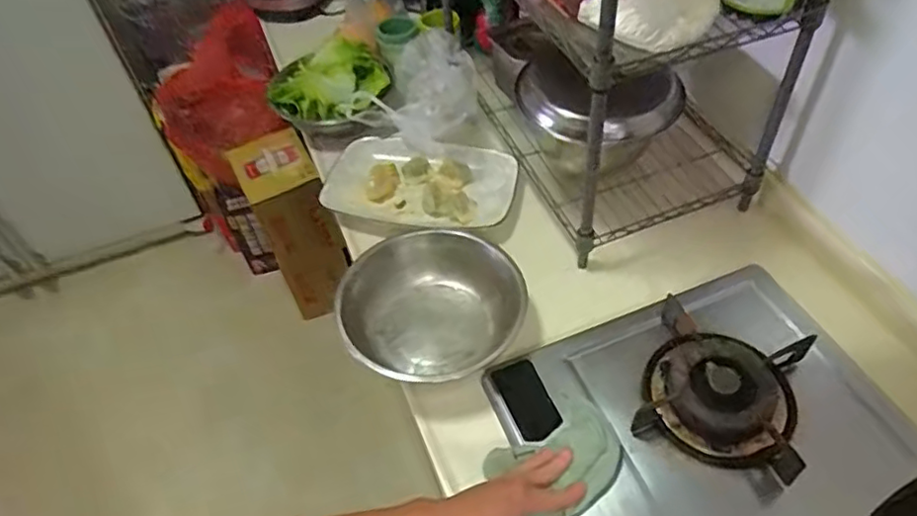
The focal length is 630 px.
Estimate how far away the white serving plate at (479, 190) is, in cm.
99.0
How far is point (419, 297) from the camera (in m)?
0.770
